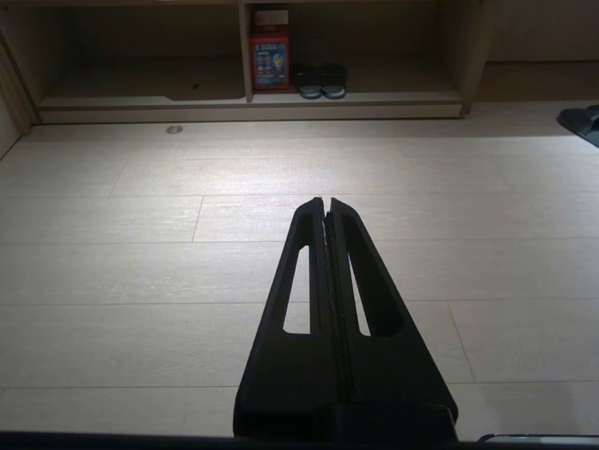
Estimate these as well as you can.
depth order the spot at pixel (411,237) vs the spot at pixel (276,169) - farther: The spot at pixel (276,169)
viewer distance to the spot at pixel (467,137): 1.5 m
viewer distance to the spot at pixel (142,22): 1.7 m
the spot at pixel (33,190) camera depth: 1.2 m
